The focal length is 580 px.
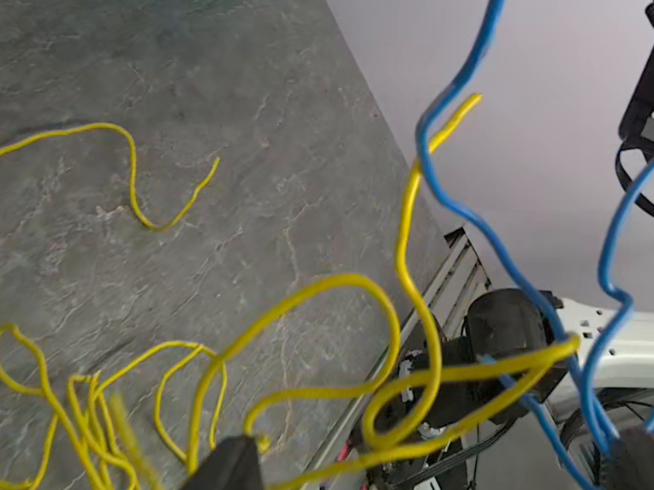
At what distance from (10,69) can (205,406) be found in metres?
0.210

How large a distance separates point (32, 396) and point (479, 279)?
2.009 ft

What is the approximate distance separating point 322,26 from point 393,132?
186 mm

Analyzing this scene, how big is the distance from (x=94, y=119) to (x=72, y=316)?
118mm

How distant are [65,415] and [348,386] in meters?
0.228

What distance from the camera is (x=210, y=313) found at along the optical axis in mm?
401

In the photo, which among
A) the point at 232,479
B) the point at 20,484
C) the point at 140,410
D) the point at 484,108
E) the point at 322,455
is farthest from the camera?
the point at 484,108

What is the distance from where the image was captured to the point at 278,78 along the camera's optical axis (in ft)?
1.857

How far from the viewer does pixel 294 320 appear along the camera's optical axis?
1.515ft

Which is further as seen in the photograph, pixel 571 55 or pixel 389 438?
pixel 571 55

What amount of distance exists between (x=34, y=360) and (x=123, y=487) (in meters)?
0.072

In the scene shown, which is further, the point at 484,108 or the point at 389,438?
the point at 484,108

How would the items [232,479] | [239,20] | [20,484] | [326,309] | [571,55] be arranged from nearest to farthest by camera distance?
1. [232,479]
2. [20,484]
3. [326,309]
4. [239,20]
5. [571,55]

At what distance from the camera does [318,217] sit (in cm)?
53.5

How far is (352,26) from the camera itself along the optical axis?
0.789m

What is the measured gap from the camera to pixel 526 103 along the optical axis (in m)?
0.723

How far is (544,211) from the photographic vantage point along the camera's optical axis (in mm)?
764

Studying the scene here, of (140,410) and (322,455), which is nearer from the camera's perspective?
(140,410)

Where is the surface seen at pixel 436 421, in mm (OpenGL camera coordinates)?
(99, -138, -519)

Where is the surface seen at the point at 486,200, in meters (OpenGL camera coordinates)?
(0.228, 0.060, -0.789)

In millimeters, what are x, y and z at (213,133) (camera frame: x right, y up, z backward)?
(-84, 84, -463)

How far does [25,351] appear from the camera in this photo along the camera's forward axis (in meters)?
0.308

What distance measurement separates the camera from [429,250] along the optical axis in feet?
2.312
